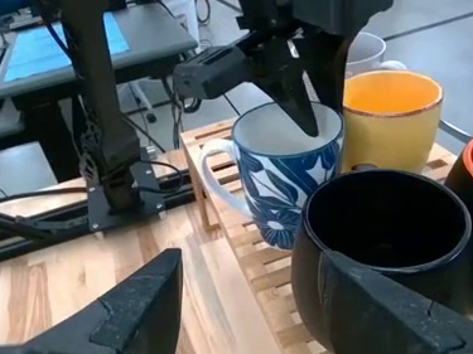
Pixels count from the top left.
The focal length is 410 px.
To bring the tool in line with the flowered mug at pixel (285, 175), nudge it right.
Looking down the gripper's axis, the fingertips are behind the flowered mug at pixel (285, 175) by 18.5 centimeters.
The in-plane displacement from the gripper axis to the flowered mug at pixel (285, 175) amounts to 4.1 centimeters to the right and 3.3 centimeters down.
